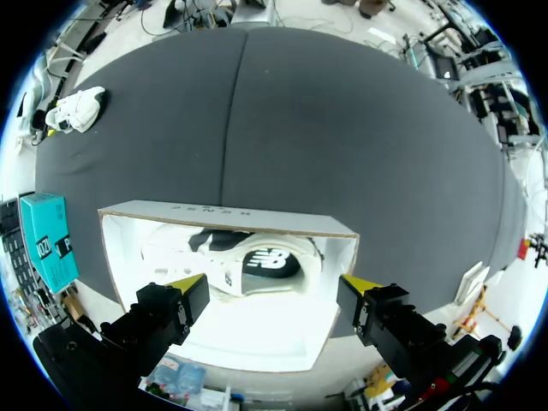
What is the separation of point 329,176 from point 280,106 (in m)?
0.140

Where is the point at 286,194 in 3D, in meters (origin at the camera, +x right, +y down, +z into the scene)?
(0.019, -0.024, 0.285)

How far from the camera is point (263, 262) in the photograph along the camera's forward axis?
25.6cm

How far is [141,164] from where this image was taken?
267 mm

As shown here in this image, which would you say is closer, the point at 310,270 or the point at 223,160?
the point at 310,270

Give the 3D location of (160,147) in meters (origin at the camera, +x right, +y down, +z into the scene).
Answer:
(-0.204, -0.112, 0.264)

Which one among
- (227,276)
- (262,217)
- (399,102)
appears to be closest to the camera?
(227,276)

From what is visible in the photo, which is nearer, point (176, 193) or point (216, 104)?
point (216, 104)

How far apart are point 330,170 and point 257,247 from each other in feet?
0.573

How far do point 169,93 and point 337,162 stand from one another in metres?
0.334

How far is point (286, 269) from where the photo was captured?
0.846 feet

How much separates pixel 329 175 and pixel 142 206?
30.8 centimetres

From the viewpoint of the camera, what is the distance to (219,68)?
0.242 metres

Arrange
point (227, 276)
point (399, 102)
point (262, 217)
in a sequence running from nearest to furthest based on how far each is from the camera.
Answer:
point (227, 276), point (262, 217), point (399, 102)

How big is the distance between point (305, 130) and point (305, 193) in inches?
4.06

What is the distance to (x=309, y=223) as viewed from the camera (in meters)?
0.230

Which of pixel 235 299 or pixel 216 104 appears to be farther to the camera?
pixel 216 104

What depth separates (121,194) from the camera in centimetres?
27.5

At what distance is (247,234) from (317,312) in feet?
0.676

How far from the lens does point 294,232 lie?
19.4 cm

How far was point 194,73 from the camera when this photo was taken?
0.789 feet

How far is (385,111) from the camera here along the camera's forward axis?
0.262 m

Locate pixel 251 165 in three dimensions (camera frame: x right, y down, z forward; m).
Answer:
(-0.036, -0.069, 0.276)
